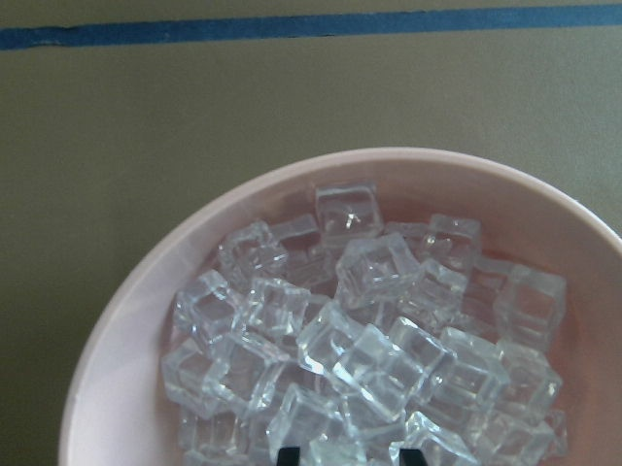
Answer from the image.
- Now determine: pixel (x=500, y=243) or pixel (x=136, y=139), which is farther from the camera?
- pixel (x=136, y=139)
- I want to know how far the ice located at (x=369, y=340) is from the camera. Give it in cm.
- 15.4cm
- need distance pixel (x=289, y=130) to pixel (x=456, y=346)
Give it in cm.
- 12.6cm
